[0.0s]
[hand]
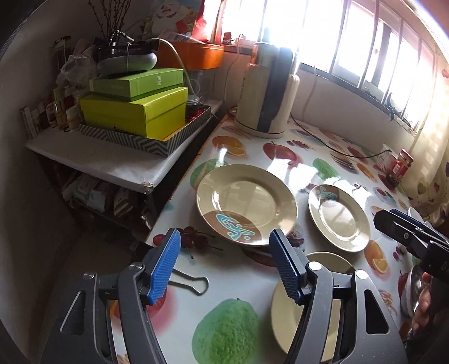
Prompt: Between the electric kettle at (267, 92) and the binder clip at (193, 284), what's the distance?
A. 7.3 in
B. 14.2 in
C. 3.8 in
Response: B

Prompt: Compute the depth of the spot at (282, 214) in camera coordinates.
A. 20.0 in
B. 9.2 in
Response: B

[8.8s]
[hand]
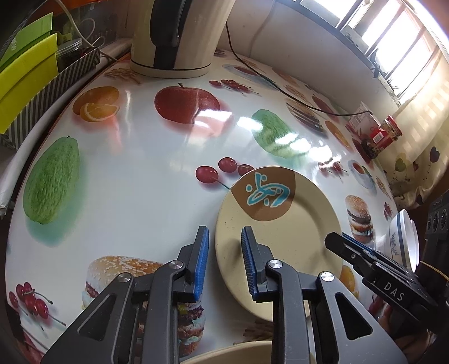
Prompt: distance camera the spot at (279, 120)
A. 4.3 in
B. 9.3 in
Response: B

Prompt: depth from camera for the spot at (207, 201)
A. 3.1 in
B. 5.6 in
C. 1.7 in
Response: B

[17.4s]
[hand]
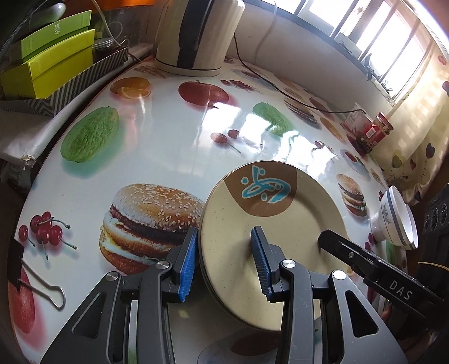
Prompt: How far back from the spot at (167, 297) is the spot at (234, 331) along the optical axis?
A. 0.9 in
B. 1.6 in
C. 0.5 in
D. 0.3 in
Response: B

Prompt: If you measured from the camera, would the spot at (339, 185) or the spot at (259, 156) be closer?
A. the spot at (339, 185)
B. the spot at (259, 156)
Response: B

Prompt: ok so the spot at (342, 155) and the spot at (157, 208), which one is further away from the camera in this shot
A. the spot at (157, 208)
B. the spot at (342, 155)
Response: B

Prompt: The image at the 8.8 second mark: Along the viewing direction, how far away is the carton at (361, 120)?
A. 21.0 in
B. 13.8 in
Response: B

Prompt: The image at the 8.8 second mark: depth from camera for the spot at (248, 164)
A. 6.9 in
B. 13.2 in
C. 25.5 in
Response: A

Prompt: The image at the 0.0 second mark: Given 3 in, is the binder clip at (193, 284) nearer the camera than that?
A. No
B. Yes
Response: A

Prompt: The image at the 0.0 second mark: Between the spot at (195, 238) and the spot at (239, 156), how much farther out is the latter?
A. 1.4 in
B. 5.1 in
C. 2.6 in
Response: B

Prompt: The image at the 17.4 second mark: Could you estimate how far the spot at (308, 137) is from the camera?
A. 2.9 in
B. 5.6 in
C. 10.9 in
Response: C

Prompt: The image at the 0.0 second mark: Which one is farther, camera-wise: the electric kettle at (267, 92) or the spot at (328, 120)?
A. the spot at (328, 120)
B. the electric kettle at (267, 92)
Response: A

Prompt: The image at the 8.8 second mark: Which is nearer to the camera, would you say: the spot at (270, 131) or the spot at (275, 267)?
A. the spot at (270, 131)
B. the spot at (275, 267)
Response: B

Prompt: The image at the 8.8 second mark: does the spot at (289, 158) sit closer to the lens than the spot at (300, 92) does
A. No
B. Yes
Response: B

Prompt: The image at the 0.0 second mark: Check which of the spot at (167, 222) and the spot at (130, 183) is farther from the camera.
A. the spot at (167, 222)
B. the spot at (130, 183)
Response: B

